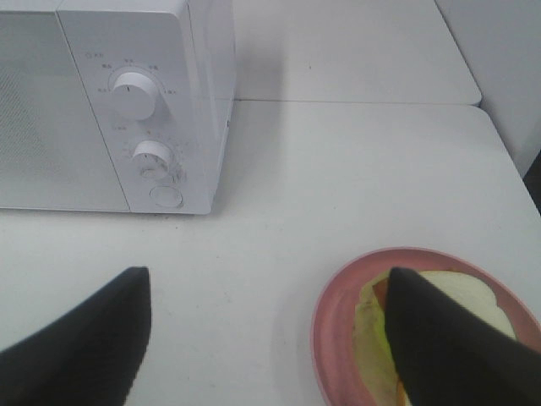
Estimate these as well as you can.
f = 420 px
Operator: checking depth order, the white sliced-bread sandwich at pixel (461, 293) or the point at (452, 370) nearer the camera? Tell me briefly.
Robot: That would be the point at (452, 370).
Operator: what is distance between the white sliced-bread sandwich at pixel (461, 293) and the point at (325, 368)
No need to be exact. Tell me briefly.
Robot: Around 14 centimeters, point to point.
Operator: Estimate the distance between the camera and the point at (269, 259). No need to be exact. Tell me briefly.
Robot: Around 46 centimeters.
Operator: The point at (459, 37) from the point at (506, 35), distance? No need to be exact. Tell me briefly.
Robot: Estimated: 16 centimeters.
Operator: What is the direct line distance between the round pink plate at pixel (333, 296) and the point at (452, 370)? No need to be exact. Tell me briefly.
Robot: Somewhere around 34 centimeters.
Operator: Work out how much farther the point at (459, 37) lies from the camera than the round pink plate at pixel (333, 296) does. No need to be exact. Tell me briefly.
Robot: That's about 35 centimeters.
